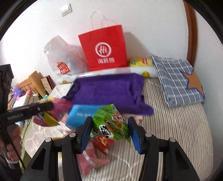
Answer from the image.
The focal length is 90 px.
From the viewpoint of this photo, the red packet seen at x=102, y=142 is 19.5 centimeters away.
The green snack bag seen at x=111, y=125 lies at roughly 9.4 centimeters from the camera.
Between the point at x=46, y=40 and the blue box seen at x=79, y=115, the one that lies farther from the camera is the point at x=46, y=40.
The point at x=115, y=59 is at a depth of 42.1 centimeters.
The camera depth at the point at x=54, y=113 is 15.6 centimeters.
